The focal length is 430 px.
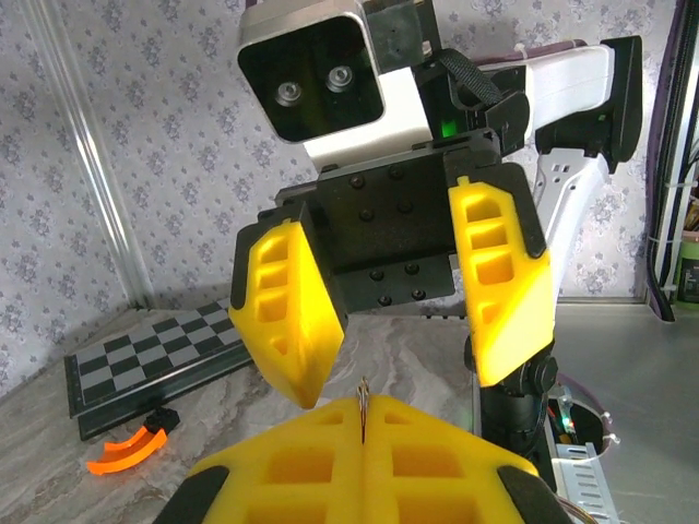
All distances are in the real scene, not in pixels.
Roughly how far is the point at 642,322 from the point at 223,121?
0.785m

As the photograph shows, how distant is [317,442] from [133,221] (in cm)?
97.1

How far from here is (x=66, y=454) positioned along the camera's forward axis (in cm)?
54.7

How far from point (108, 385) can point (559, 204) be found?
0.628 metres

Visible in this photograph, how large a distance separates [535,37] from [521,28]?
24mm

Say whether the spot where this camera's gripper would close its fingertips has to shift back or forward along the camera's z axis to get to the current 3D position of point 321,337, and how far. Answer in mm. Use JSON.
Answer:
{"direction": "forward", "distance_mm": 54}

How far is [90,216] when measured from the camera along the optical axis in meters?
0.866

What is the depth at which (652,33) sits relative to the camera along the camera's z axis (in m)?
0.580

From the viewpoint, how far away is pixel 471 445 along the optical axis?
6.9cm

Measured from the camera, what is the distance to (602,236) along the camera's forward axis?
0.703m

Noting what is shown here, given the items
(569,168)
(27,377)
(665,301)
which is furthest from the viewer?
(27,377)

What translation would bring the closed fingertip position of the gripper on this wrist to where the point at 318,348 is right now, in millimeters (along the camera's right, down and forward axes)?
(-13, -7, 47)

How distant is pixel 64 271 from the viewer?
0.810 metres

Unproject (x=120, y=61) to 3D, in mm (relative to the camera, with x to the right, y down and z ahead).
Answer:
(-428, -368, 776)

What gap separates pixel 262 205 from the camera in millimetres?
832

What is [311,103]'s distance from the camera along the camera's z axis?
147mm

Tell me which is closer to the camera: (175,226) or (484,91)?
(484,91)

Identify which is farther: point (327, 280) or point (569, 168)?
point (569, 168)

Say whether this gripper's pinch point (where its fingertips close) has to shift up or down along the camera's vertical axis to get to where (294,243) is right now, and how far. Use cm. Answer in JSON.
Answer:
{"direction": "up", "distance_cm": 4.2}

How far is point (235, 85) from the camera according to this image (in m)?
0.747

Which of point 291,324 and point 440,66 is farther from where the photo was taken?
point 440,66

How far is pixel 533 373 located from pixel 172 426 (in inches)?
17.95

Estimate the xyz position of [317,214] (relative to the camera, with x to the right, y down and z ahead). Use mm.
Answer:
(-15, -20, 176)

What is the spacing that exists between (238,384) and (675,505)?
1.752ft

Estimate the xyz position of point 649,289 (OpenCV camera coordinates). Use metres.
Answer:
(0.480, 0.044, 0.691)

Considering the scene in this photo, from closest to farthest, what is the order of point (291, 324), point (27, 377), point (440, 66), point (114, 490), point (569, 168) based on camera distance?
point (291, 324) < point (440, 66) < point (569, 168) < point (114, 490) < point (27, 377)

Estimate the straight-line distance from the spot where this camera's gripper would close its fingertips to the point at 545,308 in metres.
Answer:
0.064
